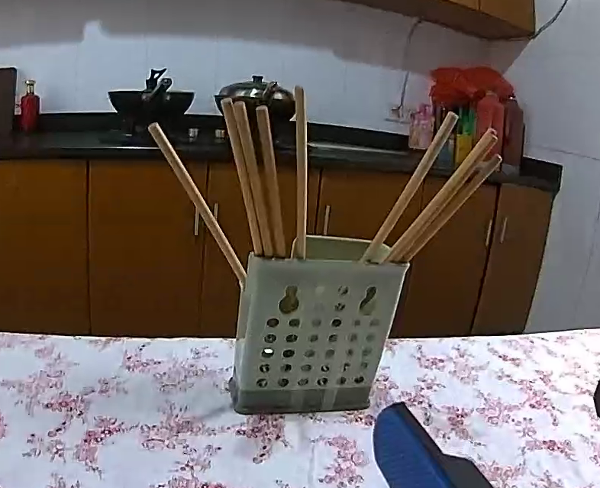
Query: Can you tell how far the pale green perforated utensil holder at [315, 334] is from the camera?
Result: 0.38 metres.
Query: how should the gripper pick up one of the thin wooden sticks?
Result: pinch it gently near the top end and lift it along its own tilt so it slides out cleanly.
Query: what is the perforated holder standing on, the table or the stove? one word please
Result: table
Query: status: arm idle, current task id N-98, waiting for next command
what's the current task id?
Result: it's N-98
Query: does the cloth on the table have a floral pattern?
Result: yes, it does
